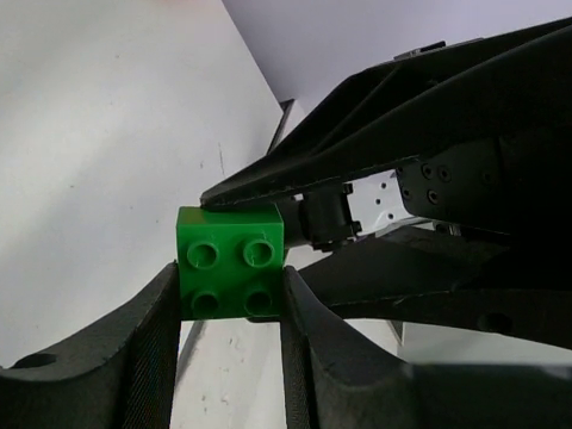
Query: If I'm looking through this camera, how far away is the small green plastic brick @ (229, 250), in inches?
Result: about 5.4 in
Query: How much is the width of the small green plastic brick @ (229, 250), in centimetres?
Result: about 3.1 cm
